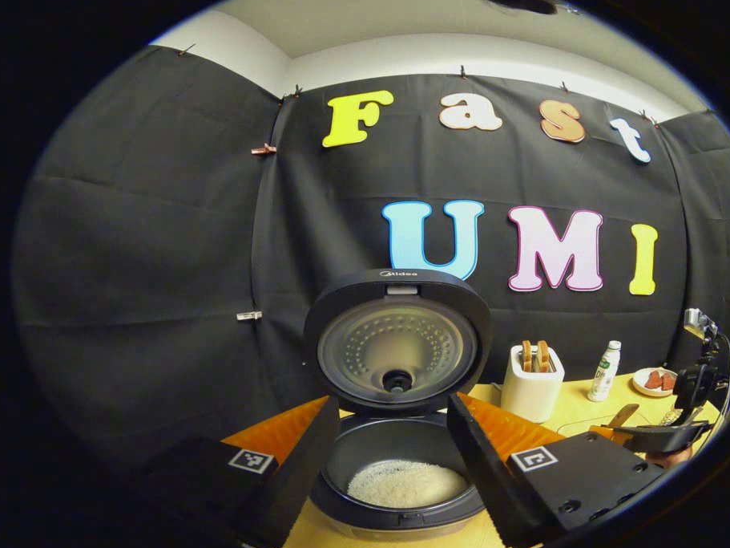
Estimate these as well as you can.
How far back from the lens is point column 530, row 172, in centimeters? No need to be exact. approximately 69 cm
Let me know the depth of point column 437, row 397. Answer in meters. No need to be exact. approximately 0.34 m
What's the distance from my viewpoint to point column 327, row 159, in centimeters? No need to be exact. approximately 90 cm
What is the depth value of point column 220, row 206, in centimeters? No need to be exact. approximately 77 cm
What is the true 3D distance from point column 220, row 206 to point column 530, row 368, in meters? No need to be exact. approximately 1.06 m
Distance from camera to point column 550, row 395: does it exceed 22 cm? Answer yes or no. yes
